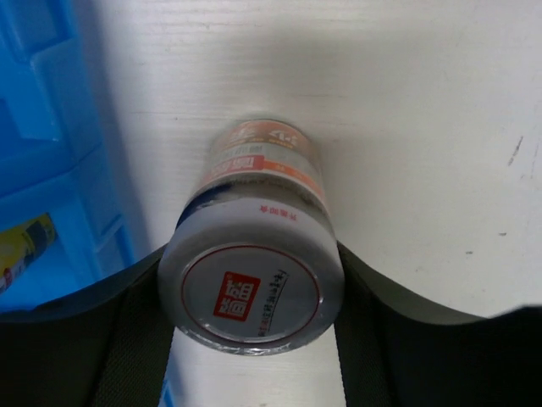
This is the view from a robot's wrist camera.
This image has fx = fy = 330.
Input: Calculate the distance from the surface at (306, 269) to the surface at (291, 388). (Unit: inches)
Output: 9.8
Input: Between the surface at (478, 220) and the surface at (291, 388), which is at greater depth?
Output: surface at (291, 388)
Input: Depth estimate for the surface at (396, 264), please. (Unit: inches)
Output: 8.6
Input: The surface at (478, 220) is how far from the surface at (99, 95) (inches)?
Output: 8.8
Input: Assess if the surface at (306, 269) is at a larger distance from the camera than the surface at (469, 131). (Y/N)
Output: N
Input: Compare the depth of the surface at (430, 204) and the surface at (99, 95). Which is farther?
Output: surface at (430, 204)
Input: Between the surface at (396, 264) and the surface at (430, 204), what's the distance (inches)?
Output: 1.9
